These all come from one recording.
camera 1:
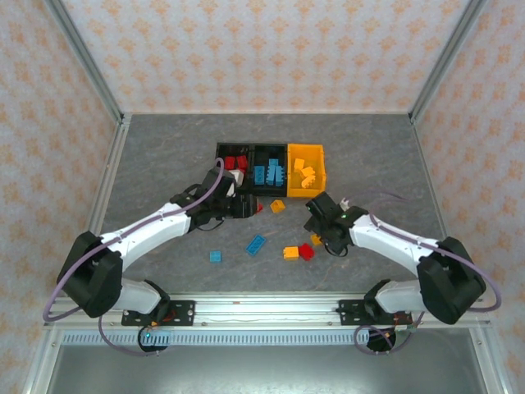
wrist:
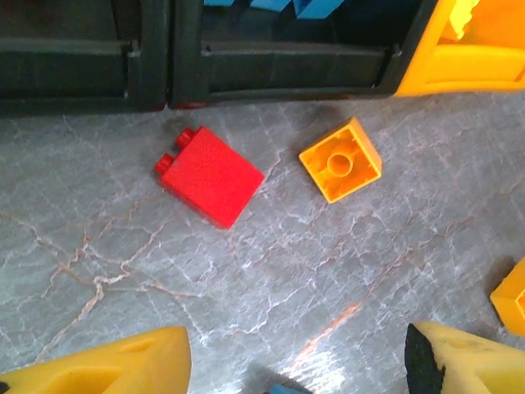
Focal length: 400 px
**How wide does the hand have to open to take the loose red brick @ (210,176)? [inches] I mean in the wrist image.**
1.5 in

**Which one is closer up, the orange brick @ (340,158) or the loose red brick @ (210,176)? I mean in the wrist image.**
The loose red brick

